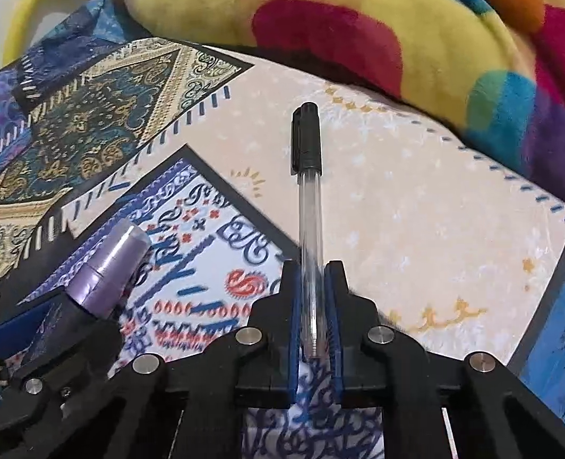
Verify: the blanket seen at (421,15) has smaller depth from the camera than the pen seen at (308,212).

no

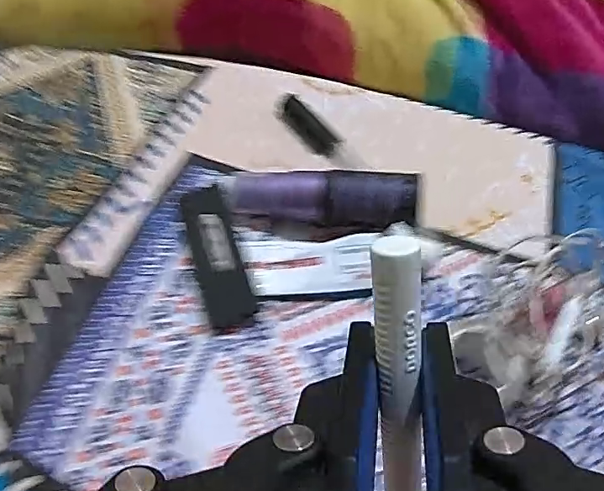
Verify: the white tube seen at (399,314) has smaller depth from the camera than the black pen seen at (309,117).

yes

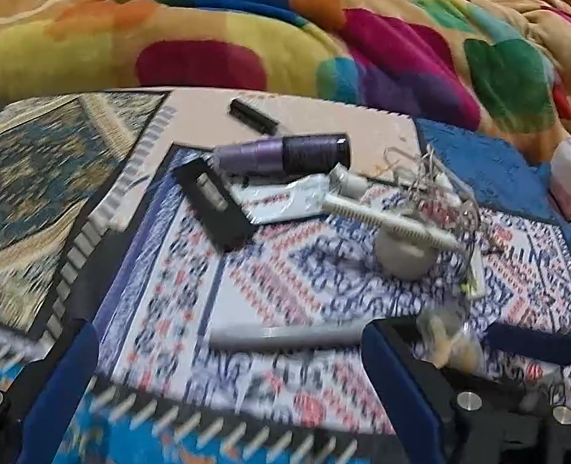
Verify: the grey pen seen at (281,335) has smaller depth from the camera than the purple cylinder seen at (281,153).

yes

